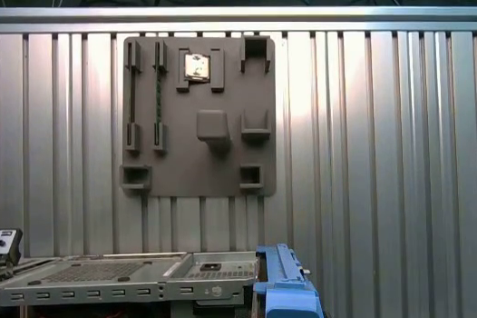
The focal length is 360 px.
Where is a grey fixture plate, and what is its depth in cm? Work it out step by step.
Location: (189, 167)
Endpoints: (197, 37), (197, 195)
Size in pixels = 195 - 37 = 158 px
True size ≈ 21.8 cm
Distance = focal length * true size / size in pixels = 360 * 21.8 / 158 = 49.7 cm
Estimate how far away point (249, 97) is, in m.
0.494
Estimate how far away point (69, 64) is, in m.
0.493
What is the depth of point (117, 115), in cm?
49.4
